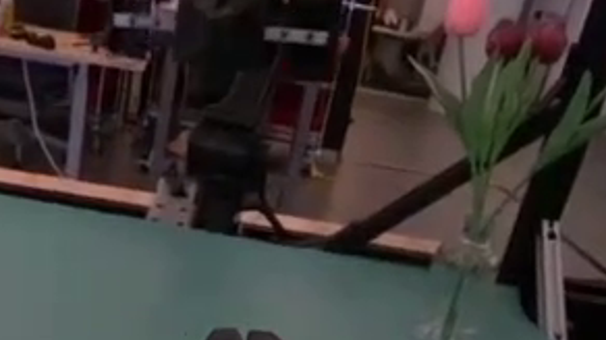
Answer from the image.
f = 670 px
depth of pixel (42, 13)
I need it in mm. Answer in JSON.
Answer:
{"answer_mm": 3598}
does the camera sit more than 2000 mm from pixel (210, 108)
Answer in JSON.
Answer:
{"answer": false}
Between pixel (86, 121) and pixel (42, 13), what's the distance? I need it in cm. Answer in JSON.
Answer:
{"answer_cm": 80.3}
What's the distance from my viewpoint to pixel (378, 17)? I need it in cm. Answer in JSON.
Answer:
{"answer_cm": 505.7}
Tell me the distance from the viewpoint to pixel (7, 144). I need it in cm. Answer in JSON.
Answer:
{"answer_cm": 380.7}
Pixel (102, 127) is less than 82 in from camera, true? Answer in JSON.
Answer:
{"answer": false}
